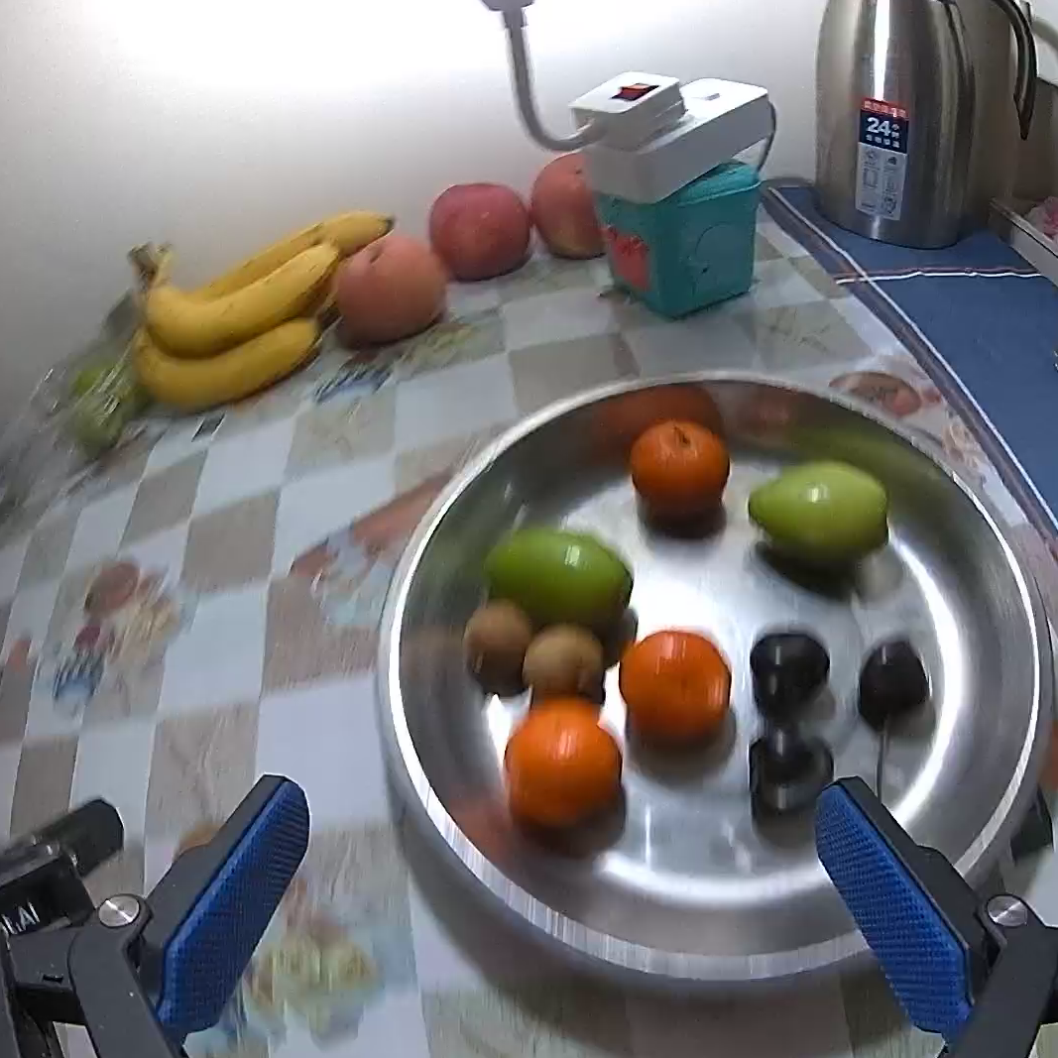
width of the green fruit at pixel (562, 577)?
3.2cm
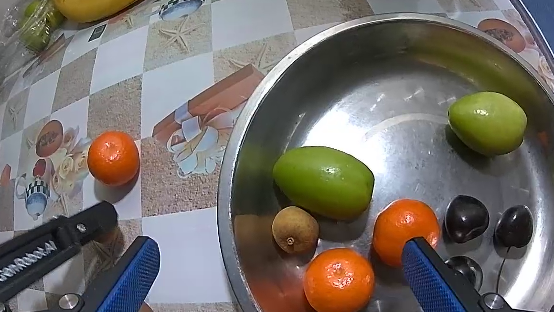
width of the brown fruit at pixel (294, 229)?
2.5cm
